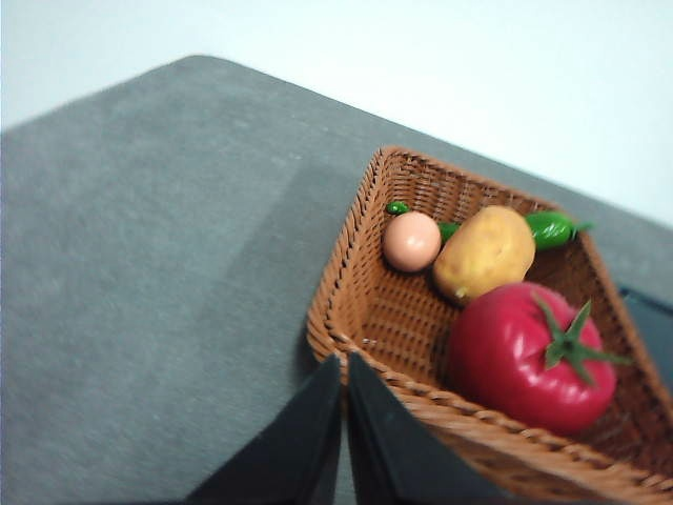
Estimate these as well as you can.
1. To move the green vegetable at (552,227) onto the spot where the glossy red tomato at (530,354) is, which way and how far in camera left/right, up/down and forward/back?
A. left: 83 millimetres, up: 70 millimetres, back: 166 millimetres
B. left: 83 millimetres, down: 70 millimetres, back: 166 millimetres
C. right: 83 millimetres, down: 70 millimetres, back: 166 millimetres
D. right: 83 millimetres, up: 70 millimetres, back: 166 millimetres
B
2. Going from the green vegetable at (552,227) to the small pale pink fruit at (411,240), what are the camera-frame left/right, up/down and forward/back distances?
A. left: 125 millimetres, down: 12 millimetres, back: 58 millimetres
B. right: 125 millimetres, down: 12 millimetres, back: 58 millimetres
A
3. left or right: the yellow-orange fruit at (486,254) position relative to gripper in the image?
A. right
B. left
A
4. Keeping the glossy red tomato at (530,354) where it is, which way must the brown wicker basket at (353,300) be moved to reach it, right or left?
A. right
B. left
A
